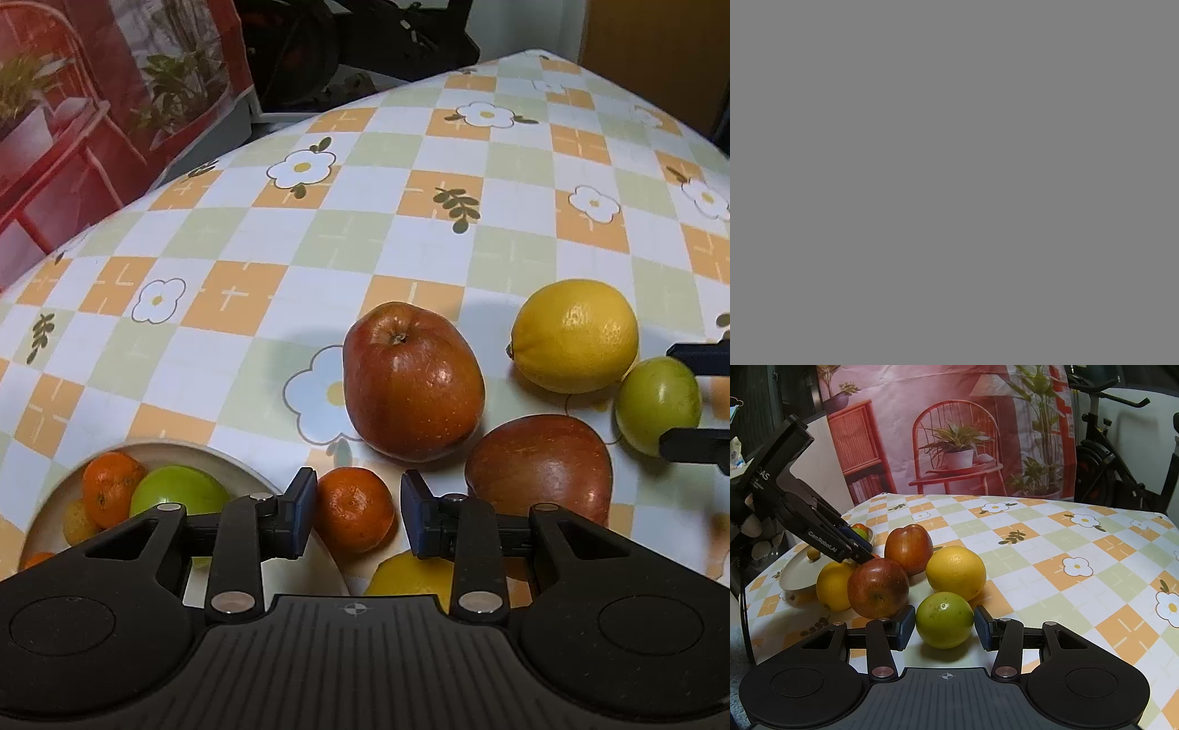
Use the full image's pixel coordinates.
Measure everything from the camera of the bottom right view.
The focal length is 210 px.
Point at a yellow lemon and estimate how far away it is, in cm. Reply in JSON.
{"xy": [956, 571], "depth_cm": 18.5}
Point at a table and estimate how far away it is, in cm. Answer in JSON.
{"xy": [1052, 545], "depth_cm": 26.3}
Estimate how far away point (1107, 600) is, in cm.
16.4
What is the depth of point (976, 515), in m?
0.389
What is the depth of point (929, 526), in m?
0.385
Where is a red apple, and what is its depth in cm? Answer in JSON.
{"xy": [878, 587], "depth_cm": 18.4}
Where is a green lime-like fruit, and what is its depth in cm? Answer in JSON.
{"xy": [945, 619], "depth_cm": 13.2}
